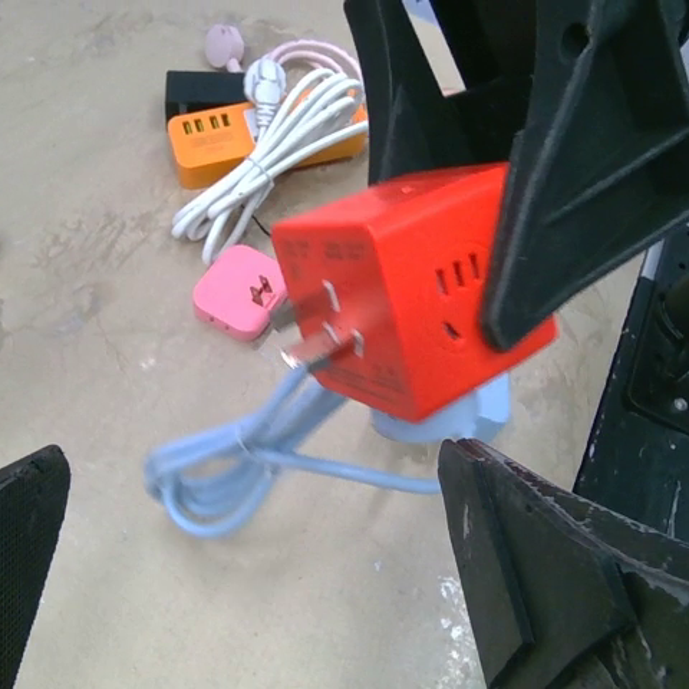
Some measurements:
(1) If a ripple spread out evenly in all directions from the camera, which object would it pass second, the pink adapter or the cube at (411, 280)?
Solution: the pink adapter
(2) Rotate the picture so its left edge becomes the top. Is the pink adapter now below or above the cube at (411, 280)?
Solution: above
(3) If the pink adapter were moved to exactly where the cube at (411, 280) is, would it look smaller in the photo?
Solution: no
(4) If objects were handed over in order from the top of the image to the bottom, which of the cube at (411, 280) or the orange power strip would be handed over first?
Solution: the orange power strip
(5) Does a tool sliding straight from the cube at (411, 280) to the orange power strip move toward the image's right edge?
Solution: no
